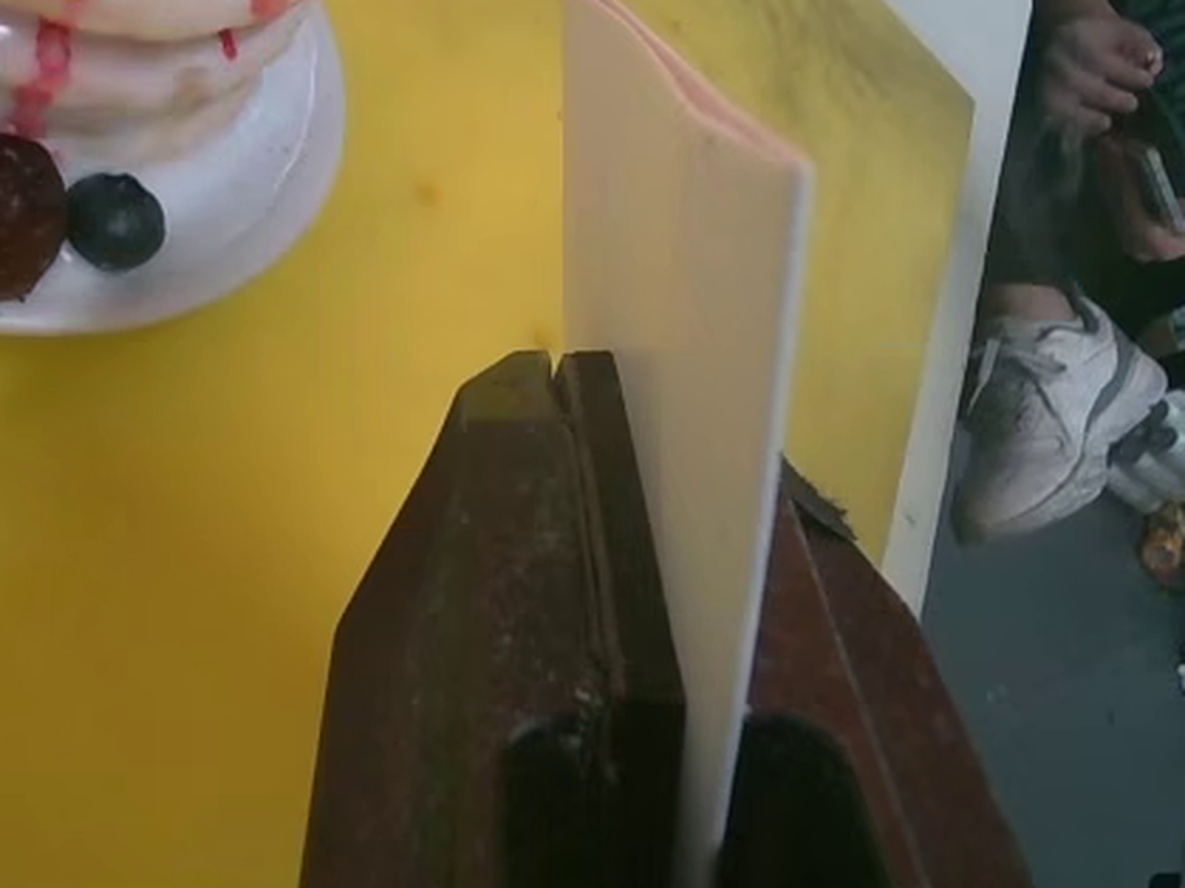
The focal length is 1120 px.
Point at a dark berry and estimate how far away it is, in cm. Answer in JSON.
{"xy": [114, 213], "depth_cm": 13.6}
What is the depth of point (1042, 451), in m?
0.849
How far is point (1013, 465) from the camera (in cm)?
85.3
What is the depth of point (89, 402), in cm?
15.1
